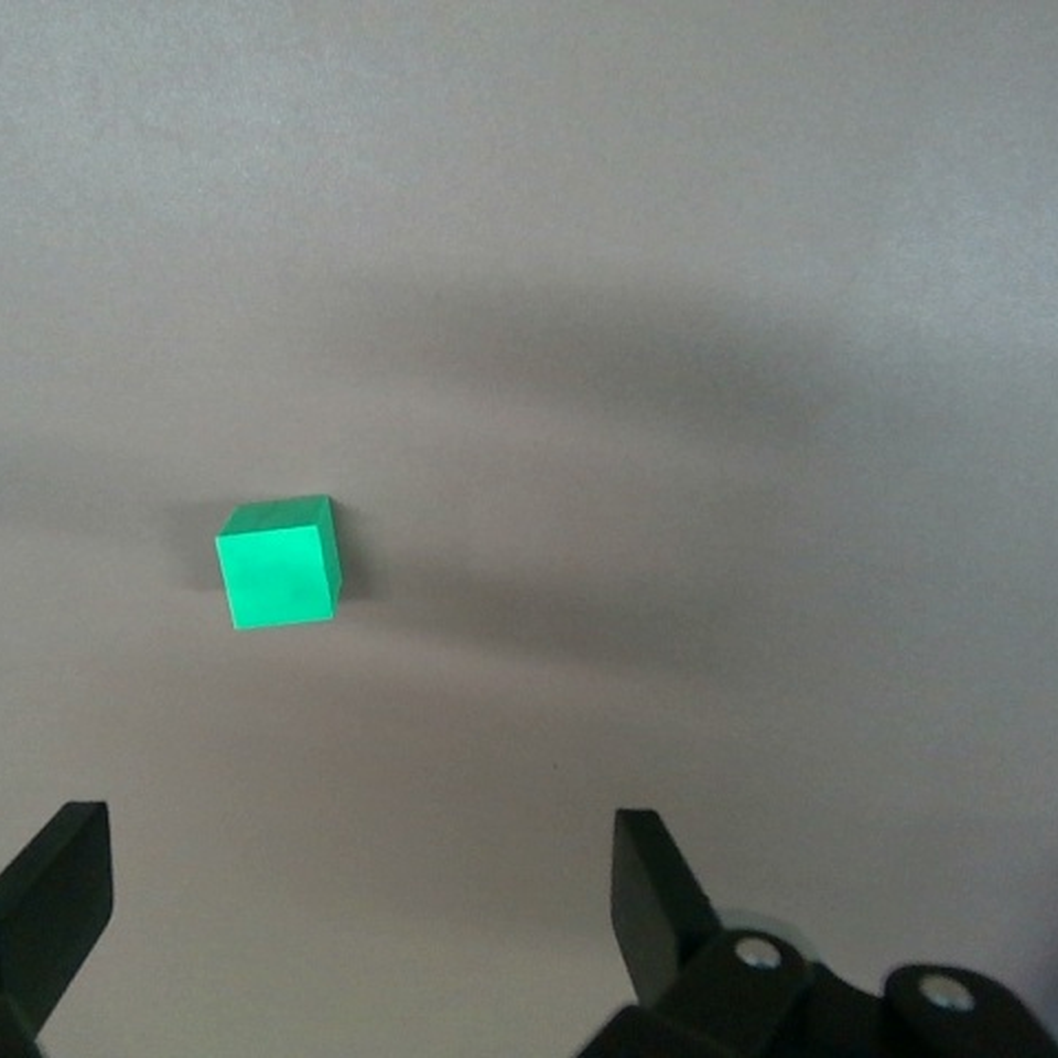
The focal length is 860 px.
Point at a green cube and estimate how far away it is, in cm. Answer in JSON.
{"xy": [281, 563], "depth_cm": 27.8}
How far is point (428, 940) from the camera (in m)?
0.38
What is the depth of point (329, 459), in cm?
30.6
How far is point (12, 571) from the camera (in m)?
0.32
